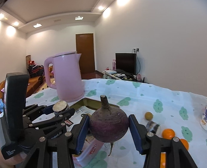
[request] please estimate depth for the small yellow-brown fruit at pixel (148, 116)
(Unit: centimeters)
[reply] About 25.3 centimeters from the camera.
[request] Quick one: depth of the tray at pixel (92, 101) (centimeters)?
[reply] The depth is 33.2 centimeters.
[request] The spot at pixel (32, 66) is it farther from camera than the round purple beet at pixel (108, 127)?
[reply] Yep
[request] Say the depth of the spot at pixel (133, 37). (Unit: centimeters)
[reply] 173.5 centimeters, roughly.
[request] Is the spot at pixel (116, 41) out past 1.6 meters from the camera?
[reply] Yep
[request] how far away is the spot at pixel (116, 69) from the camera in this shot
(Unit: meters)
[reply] Estimated at 2.391 meters.
